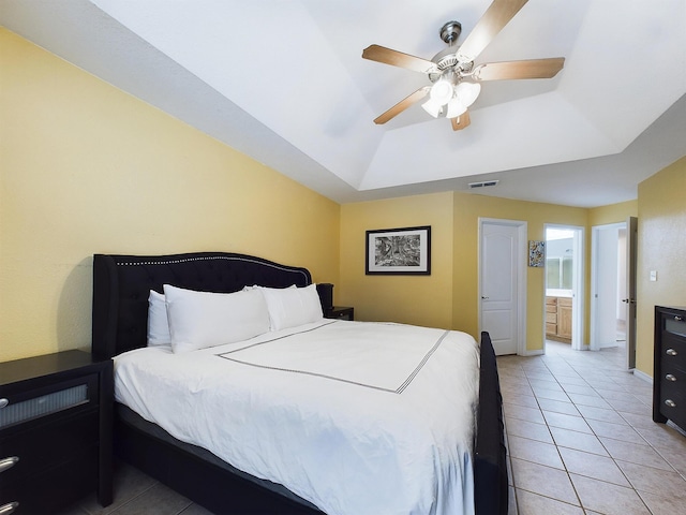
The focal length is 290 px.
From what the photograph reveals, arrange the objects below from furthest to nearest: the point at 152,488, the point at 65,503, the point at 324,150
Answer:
the point at 324,150 > the point at 152,488 > the point at 65,503

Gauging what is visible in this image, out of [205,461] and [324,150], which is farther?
[324,150]

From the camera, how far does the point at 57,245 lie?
1.67m

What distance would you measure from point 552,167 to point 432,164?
1195 millimetres

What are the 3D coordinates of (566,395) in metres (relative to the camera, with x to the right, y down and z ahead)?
(2.27, 1.40, 2.95)

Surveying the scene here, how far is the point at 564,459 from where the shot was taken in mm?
1939

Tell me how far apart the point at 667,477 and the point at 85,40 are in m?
4.15

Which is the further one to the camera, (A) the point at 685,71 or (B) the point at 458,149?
(B) the point at 458,149

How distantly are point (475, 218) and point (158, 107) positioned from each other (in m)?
3.78

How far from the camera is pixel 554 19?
1938 millimetres

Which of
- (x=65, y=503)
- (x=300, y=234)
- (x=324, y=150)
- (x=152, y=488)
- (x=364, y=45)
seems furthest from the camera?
(x=300, y=234)

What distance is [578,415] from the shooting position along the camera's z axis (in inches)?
99.5

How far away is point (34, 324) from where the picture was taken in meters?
1.59

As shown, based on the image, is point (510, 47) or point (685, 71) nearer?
point (685, 71)

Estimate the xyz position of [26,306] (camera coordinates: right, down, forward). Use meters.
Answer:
(-1.70, 0.26, 1.56)

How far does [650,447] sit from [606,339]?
3.51m

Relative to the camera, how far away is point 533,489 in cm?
169

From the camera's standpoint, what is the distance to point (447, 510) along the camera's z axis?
922mm

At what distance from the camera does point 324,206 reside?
421 centimetres

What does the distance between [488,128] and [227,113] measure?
252cm

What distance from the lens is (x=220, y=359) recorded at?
1.61 m

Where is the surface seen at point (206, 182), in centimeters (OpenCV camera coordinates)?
(-117, -64, 250)

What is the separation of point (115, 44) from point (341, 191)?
107 inches
